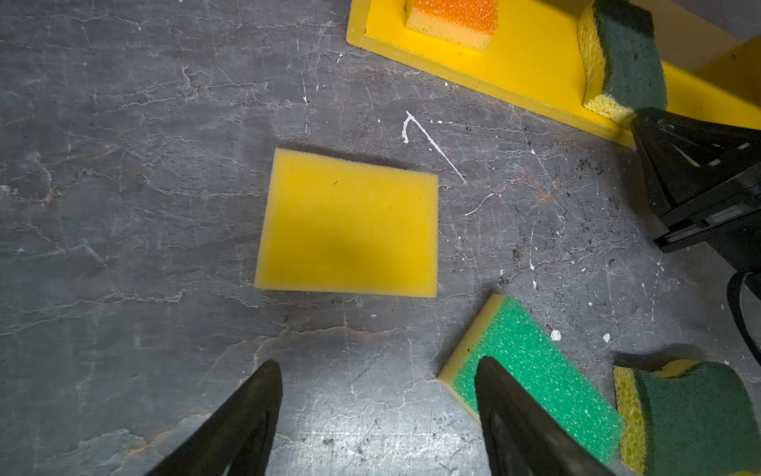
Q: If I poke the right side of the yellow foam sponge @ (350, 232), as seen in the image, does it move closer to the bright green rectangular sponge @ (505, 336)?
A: No
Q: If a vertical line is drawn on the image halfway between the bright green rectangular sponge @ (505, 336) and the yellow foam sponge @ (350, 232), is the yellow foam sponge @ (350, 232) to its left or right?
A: Left
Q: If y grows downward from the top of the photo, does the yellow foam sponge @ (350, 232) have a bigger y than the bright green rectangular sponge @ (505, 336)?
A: No
